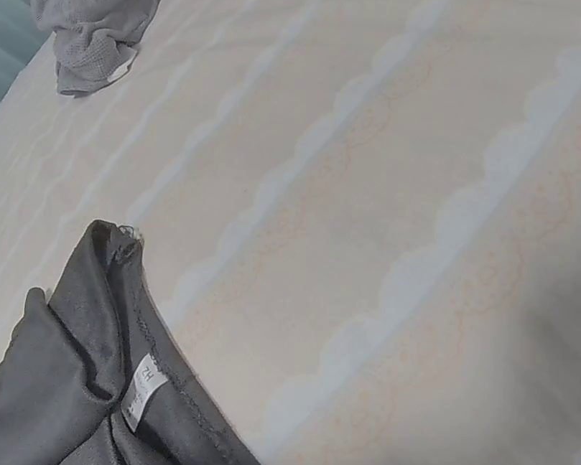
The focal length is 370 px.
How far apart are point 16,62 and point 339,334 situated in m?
1.63

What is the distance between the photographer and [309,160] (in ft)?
0.55

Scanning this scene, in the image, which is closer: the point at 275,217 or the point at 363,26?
the point at 275,217

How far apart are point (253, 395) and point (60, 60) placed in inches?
15.37

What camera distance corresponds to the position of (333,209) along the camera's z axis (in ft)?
0.49

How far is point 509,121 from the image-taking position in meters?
0.13

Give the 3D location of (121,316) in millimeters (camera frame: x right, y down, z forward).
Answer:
(-83, 40, 168)

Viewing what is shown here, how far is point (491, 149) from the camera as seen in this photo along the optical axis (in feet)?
0.43

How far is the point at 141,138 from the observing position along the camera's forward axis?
0.26 meters

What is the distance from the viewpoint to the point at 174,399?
0.437ft

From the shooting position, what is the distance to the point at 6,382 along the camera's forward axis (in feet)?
0.59

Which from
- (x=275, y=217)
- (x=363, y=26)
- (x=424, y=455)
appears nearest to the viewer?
(x=424, y=455)

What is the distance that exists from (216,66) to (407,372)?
22.7cm

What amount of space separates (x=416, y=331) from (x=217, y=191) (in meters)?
0.12

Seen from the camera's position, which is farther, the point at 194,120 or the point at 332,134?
the point at 194,120

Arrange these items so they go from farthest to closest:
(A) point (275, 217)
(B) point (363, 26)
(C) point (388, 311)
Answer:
(B) point (363, 26) → (A) point (275, 217) → (C) point (388, 311)

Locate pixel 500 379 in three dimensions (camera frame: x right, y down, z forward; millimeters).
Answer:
(60, 37, 95)

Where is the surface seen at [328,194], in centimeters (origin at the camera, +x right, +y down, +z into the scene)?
(1.5, -1.5, 15.4)

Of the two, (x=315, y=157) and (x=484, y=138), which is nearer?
(x=484, y=138)

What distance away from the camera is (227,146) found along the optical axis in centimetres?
20.3

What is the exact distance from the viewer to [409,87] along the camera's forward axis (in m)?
0.16

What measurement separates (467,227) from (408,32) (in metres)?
0.11

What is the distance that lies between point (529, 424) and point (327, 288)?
76mm
